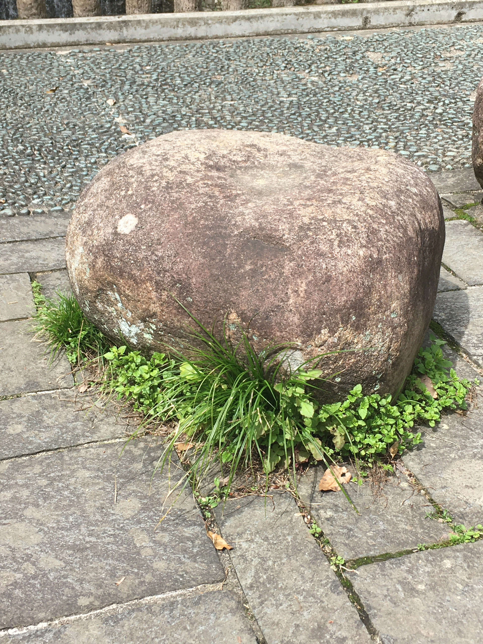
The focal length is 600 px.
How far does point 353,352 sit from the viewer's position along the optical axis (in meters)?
2.16

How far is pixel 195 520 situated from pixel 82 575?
41 centimetres

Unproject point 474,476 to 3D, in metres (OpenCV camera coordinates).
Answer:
(0.88, 0.59, 2.27)

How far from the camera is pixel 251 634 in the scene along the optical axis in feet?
5.74

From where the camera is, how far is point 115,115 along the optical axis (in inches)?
227

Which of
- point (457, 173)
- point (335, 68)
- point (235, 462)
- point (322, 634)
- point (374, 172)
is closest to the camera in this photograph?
point (322, 634)

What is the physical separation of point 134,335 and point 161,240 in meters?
0.46

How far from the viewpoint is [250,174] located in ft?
8.86

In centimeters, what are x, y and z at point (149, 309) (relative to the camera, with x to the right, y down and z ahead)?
(-36, -5, 236)

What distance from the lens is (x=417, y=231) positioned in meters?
2.36

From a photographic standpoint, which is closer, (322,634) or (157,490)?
(322,634)

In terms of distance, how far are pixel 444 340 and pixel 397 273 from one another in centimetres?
98

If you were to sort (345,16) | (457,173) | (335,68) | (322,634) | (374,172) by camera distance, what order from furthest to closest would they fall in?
(345,16)
(335,68)
(457,173)
(374,172)
(322,634)

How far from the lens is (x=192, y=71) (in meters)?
6.79

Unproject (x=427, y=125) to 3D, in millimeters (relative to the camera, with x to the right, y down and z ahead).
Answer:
(1735, -1826, 5574)

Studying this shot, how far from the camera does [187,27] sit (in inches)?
306

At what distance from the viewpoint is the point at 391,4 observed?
8.17 m

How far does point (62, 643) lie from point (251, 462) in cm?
82

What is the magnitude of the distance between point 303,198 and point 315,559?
4.42 ft

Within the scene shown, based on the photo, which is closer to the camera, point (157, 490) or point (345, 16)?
point (157, 490)

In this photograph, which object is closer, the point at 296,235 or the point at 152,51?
the point at 296,235

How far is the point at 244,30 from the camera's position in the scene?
7.93 meters

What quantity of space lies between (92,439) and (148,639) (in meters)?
0.92
